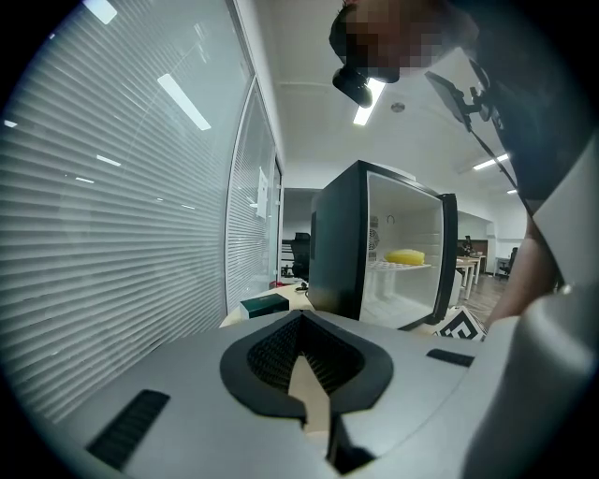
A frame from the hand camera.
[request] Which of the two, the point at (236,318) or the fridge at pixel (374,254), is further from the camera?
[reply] fridge at pixel (374,254)
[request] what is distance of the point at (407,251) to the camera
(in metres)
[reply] 0.444
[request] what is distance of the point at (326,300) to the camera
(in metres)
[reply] 0.436
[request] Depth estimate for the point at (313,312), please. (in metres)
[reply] 0.104
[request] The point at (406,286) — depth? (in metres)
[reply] 0.509
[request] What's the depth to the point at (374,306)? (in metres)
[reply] 0.470
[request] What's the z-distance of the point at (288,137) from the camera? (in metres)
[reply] 2.709
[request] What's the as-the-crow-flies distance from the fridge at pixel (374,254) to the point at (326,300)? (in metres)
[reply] 0.289
